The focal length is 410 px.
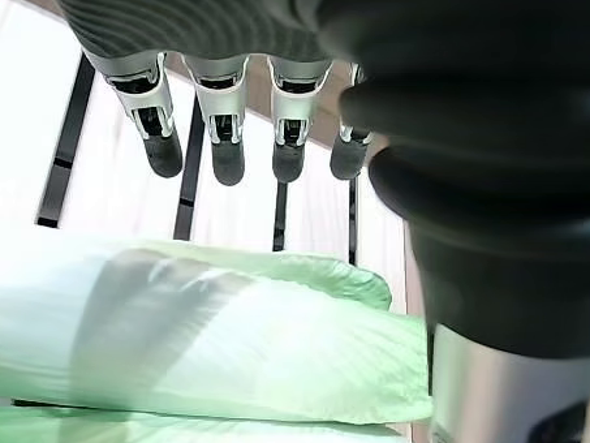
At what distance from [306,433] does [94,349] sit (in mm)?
107

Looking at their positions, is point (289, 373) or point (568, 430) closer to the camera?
point (568, 430)

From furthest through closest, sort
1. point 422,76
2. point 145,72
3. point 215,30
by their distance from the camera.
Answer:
1. point 145,72
2. point 215,30
3. point 422,76

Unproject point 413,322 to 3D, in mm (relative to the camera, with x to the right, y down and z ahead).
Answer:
(68, 59, 239)

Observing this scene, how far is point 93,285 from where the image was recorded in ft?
0.549

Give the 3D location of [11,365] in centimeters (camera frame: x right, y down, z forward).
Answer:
(-11.2, 5.7, 14.9)

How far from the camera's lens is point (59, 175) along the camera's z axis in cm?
22.6

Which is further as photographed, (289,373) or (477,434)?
(289,373)

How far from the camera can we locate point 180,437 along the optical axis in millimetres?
165

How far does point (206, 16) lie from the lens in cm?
7.8

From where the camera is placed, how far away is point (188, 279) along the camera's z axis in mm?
175

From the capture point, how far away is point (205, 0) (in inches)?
2.90

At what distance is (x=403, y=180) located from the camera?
63mm

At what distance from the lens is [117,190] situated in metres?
0.245

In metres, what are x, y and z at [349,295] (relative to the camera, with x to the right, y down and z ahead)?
(0.033, 0.045, 0.250)

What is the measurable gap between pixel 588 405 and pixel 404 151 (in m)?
0.048

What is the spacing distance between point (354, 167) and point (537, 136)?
123 millimetres

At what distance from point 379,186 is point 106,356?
146 mm

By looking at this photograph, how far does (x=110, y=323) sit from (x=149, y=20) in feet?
0.419

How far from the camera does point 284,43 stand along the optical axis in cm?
8.7

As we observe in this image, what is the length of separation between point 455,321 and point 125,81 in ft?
0.360

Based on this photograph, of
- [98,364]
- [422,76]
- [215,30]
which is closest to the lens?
[422,76]

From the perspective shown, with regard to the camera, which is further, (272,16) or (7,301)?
(7,301)
